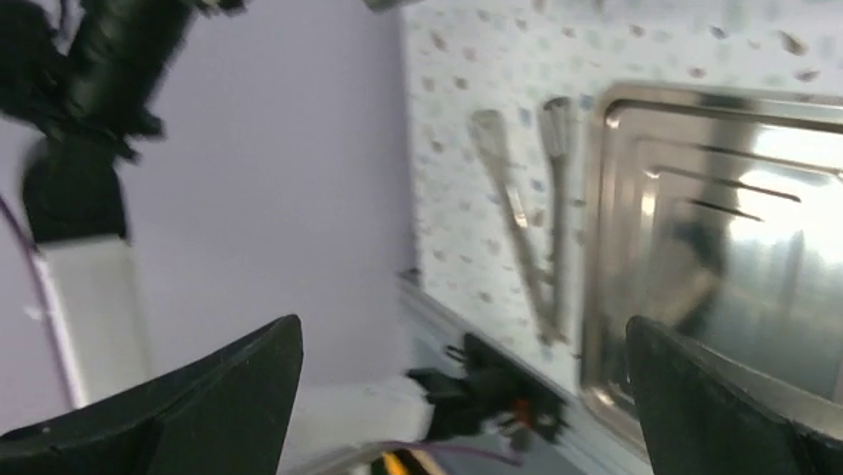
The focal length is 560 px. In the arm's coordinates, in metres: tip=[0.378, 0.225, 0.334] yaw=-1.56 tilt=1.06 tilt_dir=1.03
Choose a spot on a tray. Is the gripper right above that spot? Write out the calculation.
Tray: pixel (743, 231)
Spot straight below the gripper: right of the picture
Offset right in the picture: about -0.105 m
Offset up in the picture: about -0.074 m
Picture right, in the arm's axes = (cos(yaw), sin(yaw)) = (cos(-1.56), sin(-1.56)) = (0.011, -1.000)
Picture up, in the arm's axes = (-sin(yaw), cos(yaw)) = (1.000, 0.011)
Move = offset right * picture right + offset up * picture up = -0.105 * (0.011, -1.000) + (-0.074) * (1.000, 0.011) = (-0.075, 0.104) m
New position = tip + move = (0.378, 0.225) + (-0.075, 0.104) = (0.303, 0.329) m
Length of the move = sqrt((-0.075)^2 + 0.104^2) = 0.128 m
Lined up (within 0.02 m)? 0.128 >= 0.02, so no
